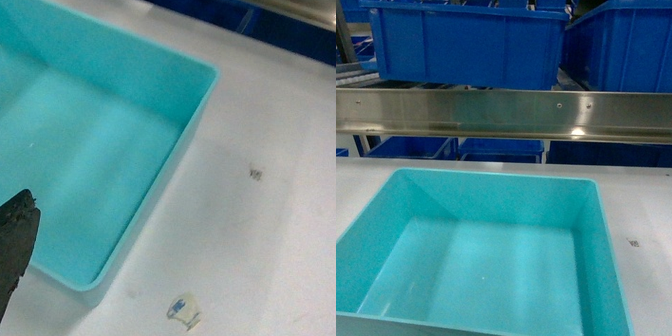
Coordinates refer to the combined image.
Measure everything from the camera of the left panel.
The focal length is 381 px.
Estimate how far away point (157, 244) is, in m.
0.359
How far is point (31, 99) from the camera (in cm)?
46.2
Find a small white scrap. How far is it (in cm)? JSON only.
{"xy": [182, 311], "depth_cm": 32.2}
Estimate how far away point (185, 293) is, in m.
0.332
